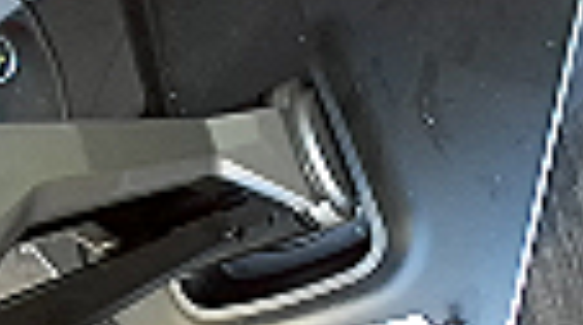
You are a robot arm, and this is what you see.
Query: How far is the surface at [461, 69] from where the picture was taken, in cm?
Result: Looks like 36.8 centimetres.
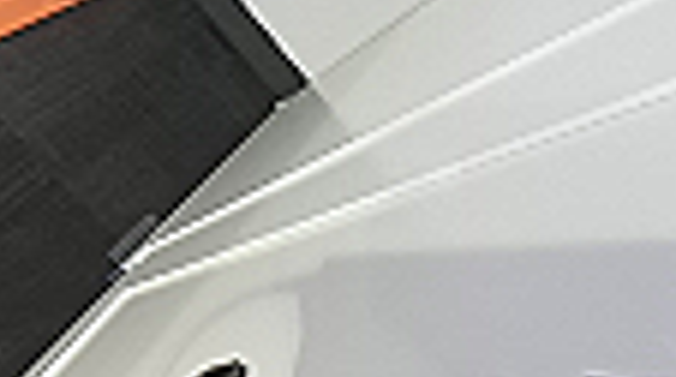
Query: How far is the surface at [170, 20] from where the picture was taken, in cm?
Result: Looks like 108.0 centimetres.
